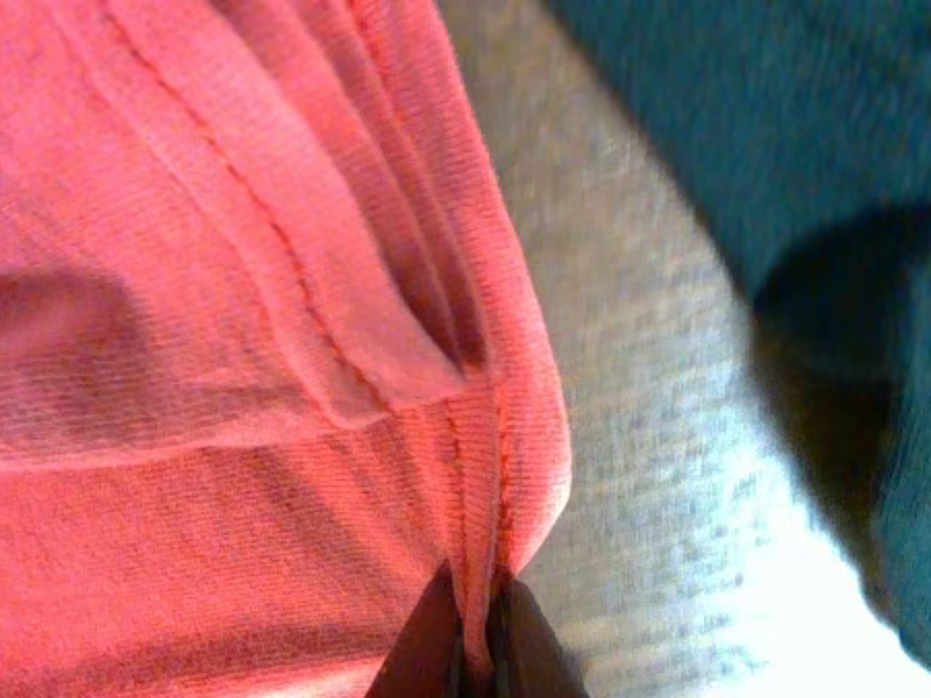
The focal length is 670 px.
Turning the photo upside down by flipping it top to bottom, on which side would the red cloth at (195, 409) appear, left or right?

left

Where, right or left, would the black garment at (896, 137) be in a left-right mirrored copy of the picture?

left

